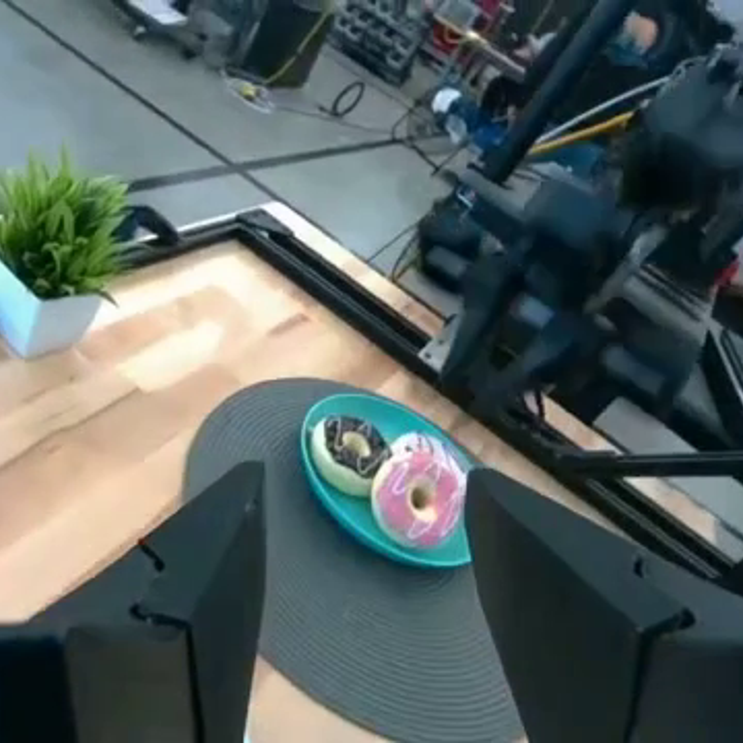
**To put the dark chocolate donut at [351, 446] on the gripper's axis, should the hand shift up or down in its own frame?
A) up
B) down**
B

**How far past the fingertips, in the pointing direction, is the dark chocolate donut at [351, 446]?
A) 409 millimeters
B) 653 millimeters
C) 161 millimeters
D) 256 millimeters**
A

